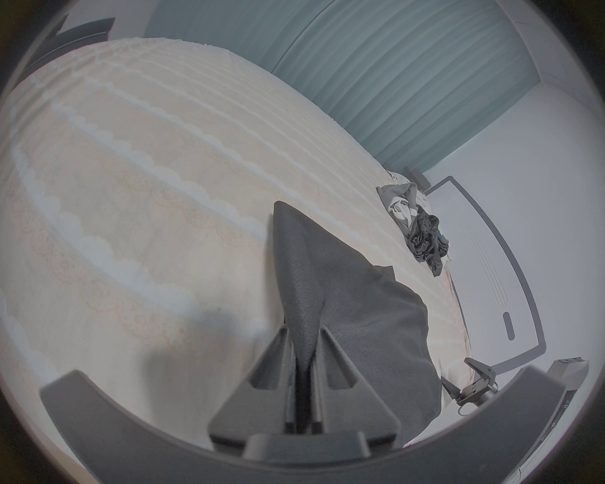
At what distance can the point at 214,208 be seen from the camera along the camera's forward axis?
0.12 meters

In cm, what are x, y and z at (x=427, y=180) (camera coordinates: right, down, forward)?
(127.4, -61.5, 133.2)

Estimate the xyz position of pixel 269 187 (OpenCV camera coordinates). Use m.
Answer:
(-0.035, -0.059, 0.172)

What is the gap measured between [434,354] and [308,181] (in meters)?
0.43

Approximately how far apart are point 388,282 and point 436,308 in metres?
0.39

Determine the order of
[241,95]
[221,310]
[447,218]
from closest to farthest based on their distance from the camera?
[221,310], [241,95], [447,218]

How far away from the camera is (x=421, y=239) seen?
42.8 centimetres

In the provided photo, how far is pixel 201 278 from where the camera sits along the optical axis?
9.0cm

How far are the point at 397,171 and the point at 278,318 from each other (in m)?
1.90

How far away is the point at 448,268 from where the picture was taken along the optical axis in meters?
0.86

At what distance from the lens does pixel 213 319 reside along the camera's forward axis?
83 mm

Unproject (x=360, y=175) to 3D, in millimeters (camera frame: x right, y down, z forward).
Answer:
(186, -207, 475)

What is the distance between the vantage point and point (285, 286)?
4.17 inches

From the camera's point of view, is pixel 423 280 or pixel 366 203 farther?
pixel 423 280

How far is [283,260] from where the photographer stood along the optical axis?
0.378ft

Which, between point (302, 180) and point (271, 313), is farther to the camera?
point (302, 180)

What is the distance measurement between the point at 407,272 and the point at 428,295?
0.489ft

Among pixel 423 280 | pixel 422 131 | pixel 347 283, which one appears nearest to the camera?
pixel 347 283

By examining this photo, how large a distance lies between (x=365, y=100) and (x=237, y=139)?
149.6 centimetres

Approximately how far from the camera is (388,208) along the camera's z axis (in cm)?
47.3

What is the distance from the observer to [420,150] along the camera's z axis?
1258mm

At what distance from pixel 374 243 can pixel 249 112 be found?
329 millimetres

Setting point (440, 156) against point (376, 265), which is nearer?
point (376, 265)
